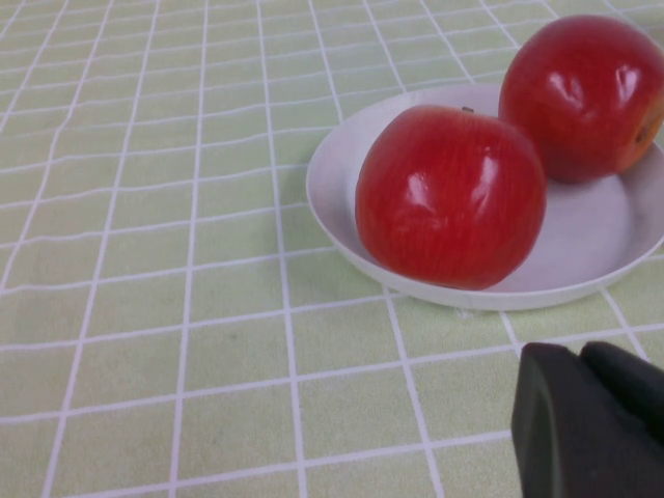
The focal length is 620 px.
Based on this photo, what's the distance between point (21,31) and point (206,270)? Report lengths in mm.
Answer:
412 mm
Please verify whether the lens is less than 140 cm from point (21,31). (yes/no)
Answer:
yes
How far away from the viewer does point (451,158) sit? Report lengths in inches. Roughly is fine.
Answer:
10 in
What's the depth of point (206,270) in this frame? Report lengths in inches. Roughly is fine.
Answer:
13 in
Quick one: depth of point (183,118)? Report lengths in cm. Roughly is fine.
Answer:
44 cm
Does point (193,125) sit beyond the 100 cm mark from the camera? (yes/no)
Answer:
no
